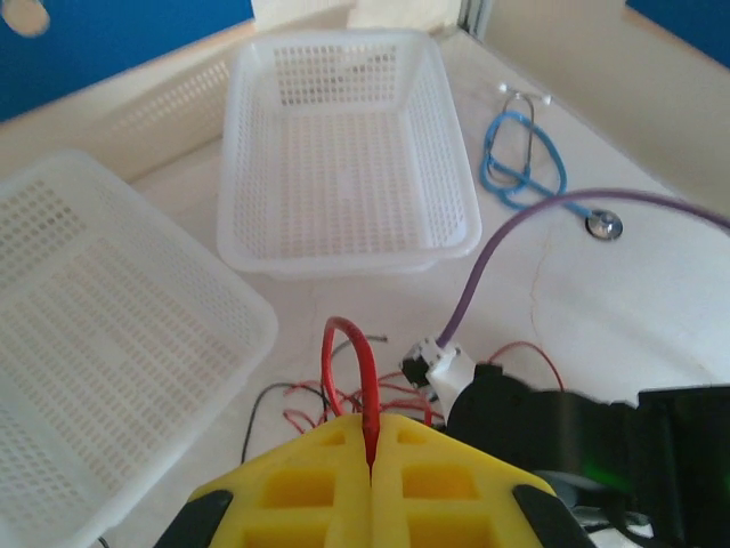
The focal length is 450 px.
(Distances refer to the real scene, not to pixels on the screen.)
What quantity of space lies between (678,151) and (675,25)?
16.5cm

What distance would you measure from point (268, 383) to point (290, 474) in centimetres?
42.6

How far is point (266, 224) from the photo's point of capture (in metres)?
0.550

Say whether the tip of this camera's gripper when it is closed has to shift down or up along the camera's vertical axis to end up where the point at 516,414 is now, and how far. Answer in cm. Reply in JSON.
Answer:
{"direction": "down", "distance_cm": 3.2}

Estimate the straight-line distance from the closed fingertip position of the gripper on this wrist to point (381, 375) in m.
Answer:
0.397

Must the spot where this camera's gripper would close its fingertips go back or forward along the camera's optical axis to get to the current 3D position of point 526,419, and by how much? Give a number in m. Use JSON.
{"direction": "forward", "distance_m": 0.111}

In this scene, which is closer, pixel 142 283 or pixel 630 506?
pixel 630 506

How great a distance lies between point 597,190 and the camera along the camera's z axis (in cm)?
59.8

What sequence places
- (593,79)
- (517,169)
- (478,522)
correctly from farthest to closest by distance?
(593,79), (517,169), (478,522)

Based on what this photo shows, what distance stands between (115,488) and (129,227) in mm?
270

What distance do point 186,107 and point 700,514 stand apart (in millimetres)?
643

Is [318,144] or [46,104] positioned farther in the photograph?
[318,144]

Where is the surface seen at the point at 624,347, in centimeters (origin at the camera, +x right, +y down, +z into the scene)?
(29.3, 8.4, 50.4)

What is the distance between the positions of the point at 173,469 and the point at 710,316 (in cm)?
61.6

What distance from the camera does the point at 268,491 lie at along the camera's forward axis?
0.215ft

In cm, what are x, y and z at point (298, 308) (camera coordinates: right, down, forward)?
(-7.8, 4.1, 51.8)

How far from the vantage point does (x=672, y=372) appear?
1.610 feet

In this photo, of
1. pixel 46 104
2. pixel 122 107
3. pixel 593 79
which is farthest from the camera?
pixel 593 79

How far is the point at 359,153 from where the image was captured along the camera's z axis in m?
0.618

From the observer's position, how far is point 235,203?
0.474m

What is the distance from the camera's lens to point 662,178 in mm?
671

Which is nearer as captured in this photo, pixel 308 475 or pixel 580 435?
pixel 308 475

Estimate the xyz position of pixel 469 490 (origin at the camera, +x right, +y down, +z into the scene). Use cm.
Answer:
(1.6, 3.3, 6.8)

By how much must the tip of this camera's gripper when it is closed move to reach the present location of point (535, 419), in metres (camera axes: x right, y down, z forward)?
(0.075, 0.031, 0.108)

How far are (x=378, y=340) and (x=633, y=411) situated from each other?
0.999 ft

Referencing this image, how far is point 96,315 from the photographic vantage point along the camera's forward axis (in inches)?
19.77

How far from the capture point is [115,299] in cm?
51.1
